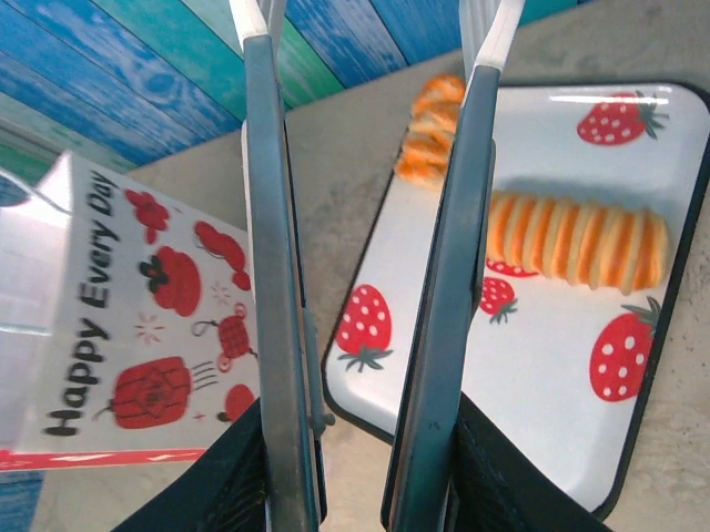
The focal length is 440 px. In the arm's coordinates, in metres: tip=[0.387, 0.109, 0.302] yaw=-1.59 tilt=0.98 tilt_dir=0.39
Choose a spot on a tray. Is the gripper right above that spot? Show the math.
Tray: pixel (533, 378)
Going straight down, the gripper lands at: (361, 411)
Gap right in the image ~ -0.014 m (measured parallel to the ground, though from here the point appears right of the landing spot)
Gap up in the image ~ 0.038 m
Image right, in the arm's axes = (cos(yaw), sin(yaw)) = (cos(-1.59), sin(-1.59)) = (-0.019, -1.000)
Image up, in the arm's axes = (-sin(yaw), cos(yaw)) = (1.000, -0.019)
Move = gap right * image right + gap up * image up = -0.014 * (-0.019, -1.000) + 0.038 * (1.000, -0.019) = (0.038, 0.013) m
Target = tip + move = (0.387, 0.109) + (0.038, 0.013) = (0.425, 0.122) m
Distance to move = sqrt(0.038**2 + 0.013**2) = 0.040 m
Lined up (within 0.02 m)? 0.040 >= 0.02, so no
